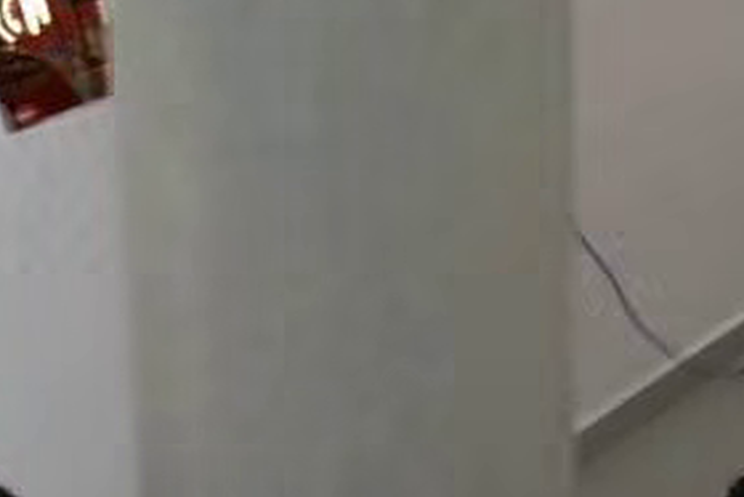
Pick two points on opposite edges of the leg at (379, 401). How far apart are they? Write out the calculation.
Actual size ~ 3.6 cm
Opposite edges: (136, 401), (569, 401)
Apparent size = 569 - 136 = 433 px
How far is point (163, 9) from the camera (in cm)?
8.1
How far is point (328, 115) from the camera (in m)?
0.078
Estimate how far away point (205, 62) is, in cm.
8.0
